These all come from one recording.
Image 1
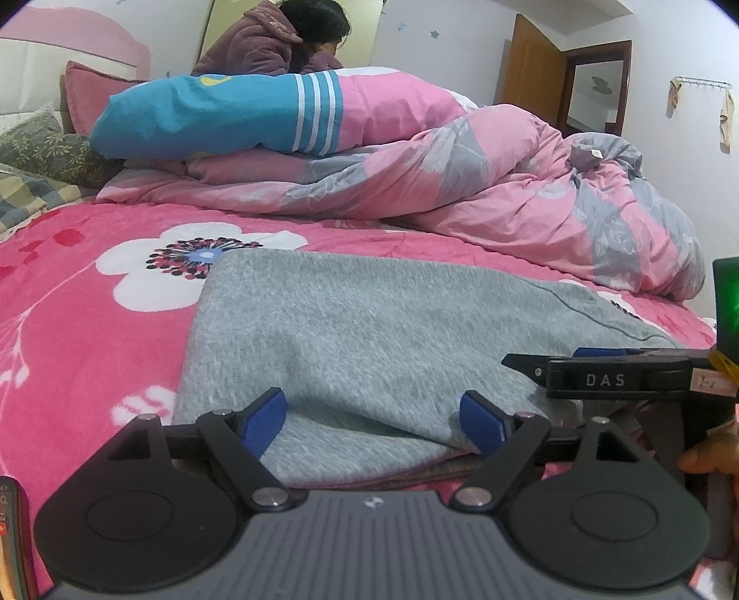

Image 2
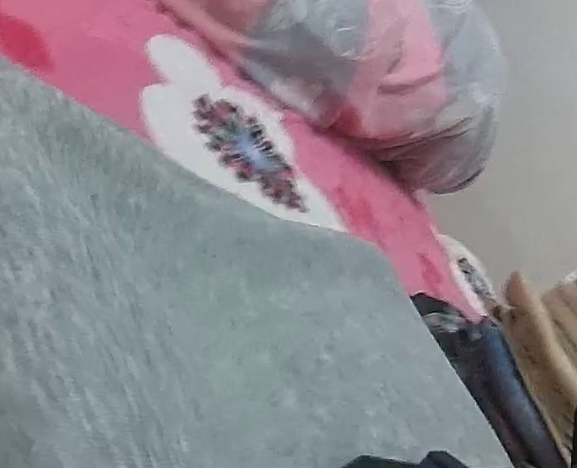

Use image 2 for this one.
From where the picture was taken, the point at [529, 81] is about 193.6 cm away.
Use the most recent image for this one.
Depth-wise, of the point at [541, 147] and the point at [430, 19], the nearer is the point at [430, 19].
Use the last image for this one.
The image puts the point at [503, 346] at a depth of 52.1 cm.
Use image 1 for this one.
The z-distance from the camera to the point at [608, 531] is 4.2 cm.
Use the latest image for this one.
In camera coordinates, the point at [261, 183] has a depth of 49.4 cm.
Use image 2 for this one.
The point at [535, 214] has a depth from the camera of 183.0 cm.
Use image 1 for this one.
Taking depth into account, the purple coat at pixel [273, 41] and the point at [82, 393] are 90.2 cm apart.
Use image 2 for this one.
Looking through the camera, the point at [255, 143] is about 54.6 cm away.
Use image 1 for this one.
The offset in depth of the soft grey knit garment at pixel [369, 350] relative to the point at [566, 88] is -191.9 cm.
